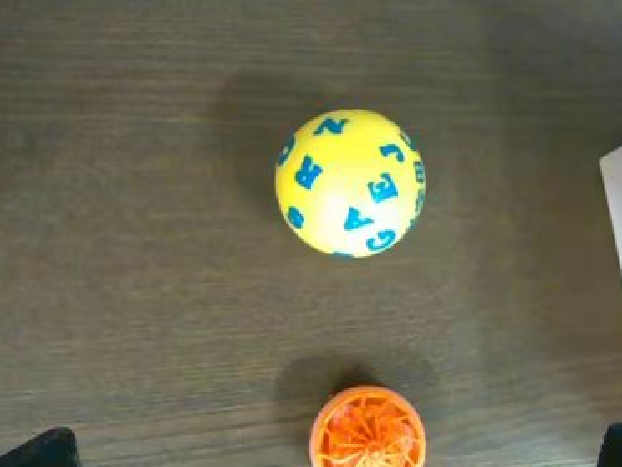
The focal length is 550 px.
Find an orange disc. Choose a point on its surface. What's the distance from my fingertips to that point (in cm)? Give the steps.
Where the fingertips would meet: at (341, 456), depth ≈ 9.5 cm
Orange disc: at (368, 436), depth ≈ 23.7 cm
Ahead = object depth - fingertip depth = 23.7 - 9.5 = 14.2 cm
Right of the fingertips ≈ 1.0 cm
Down from the fingertips ≈ 4.1 cm
Straight-line distance = sqrt(ahead^2 + right^2 + down^2) = sqrt(14.2^2 + 1.0^2 + 4.1^2) = 14.8 cm
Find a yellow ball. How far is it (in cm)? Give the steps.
Position in the image: (350, 161)
Edge pixels: (276, 184), (425, 184)
Apparent size = 425 - 276 = 149 px
Real size ≈ 6.3 cm
Distance = focal length * real size / apparent size = 550 * 6.3 / 149 = 23.3 cm
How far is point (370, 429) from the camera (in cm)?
23.8
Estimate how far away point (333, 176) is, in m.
0.22
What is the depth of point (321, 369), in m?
0.27
